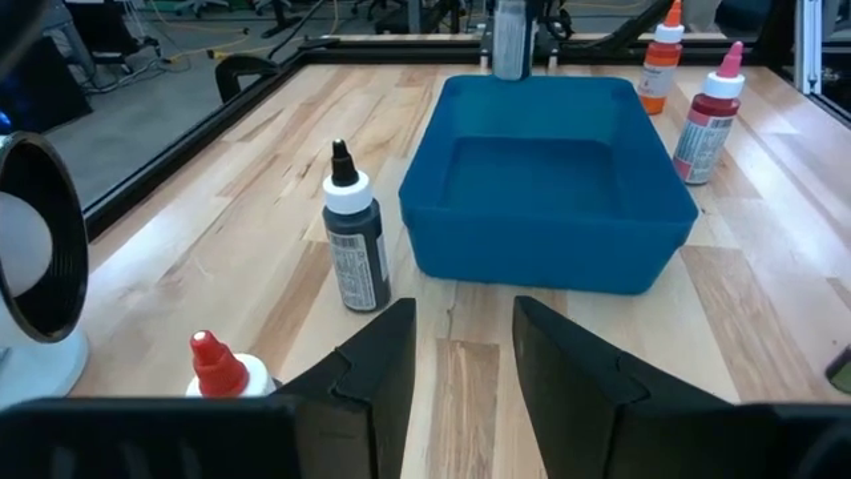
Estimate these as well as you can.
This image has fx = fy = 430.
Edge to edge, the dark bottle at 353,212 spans 3.3 cm.
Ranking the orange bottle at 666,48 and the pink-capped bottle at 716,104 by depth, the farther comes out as the orange bottle.
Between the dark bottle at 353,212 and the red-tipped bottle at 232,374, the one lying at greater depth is the dark bottle.
